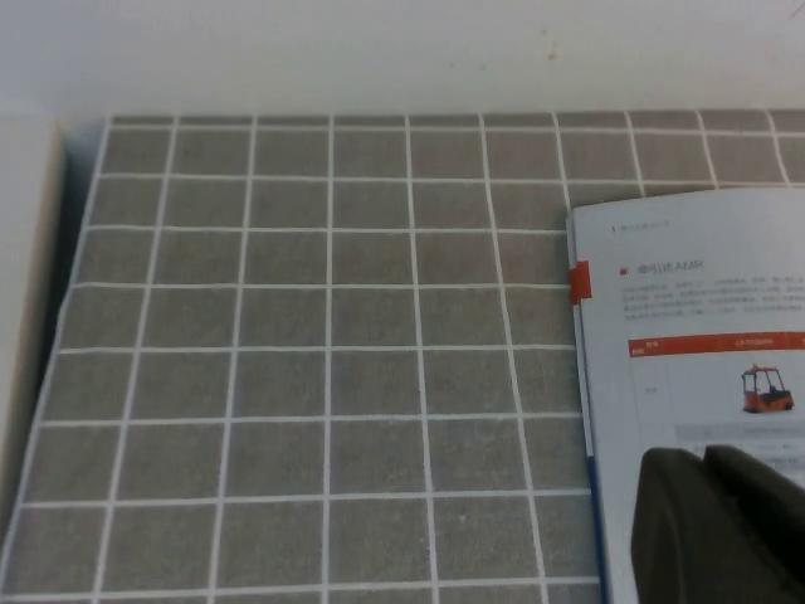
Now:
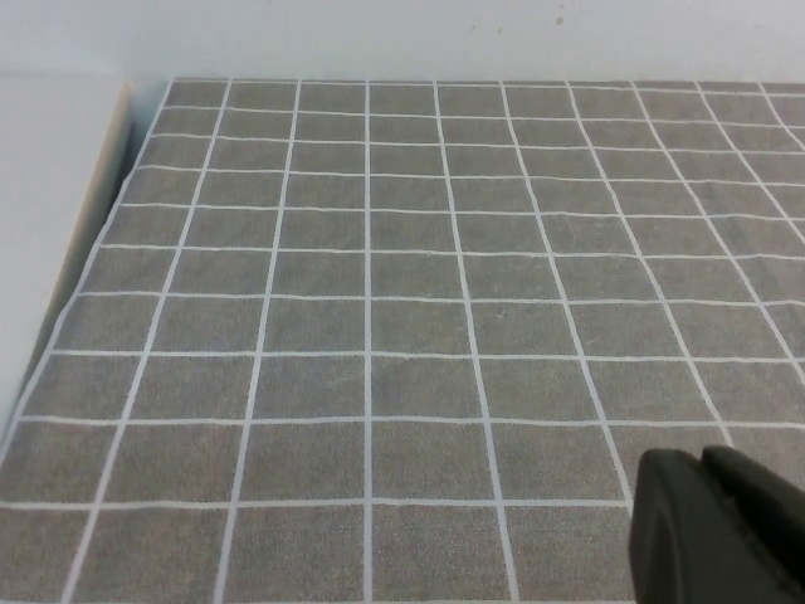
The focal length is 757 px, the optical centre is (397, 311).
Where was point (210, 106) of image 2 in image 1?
[154, 172]
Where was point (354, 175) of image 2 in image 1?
[316, 290]
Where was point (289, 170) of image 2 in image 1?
[246, 283]
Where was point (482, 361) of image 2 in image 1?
[443, 585]
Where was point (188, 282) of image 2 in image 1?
[142, 477]
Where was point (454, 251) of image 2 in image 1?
[421, 412]
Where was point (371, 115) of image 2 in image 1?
[336, 179]
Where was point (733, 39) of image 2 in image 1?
[747, 71]
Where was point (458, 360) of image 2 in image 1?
[420, 584]
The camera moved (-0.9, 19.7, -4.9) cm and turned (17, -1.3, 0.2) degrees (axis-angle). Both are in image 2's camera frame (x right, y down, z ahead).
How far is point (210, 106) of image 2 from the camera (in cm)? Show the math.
Same point in image 1: (154, 172)
Lens distortion: small
Corrected for the turn = (154, 172) rotated by (-17, 1.3, -0.2) degrees = (175, 400)
Disparity in y = 400 − 106 = 294 px
Pixels from centre = 400 − 311 = 89 px
Depth = (focal length × move down − pixels from centre × move ahead) ÷ disparity = (757 × 19.7 − 89 × (-4.9)) ÷ 294 = (14912.9 − (-436.1)) ÷ 294 = 15349 ÷ 294 = 52.2 cm
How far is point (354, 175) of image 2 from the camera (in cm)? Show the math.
Same point in image 1: (316, 290)
Lens distortion: small
Corrected for the turn = (316, 290) rotated by (-17, 1.3, -0.2) degrees = (331, 520)
Disparity in y = 520 − 175 = 345 px
Pixels from centre = 520 − 311 = 209 px
Depth = (focal length × move down − pixels from centre × move ahead) ÷ disparity = (757 × 19.7 − 209 × (-4.9)) ÷ 345 = (14912.9 − (-1024.1)) ÷ 345 = 15937 ÷ 345 = 46.2 cm
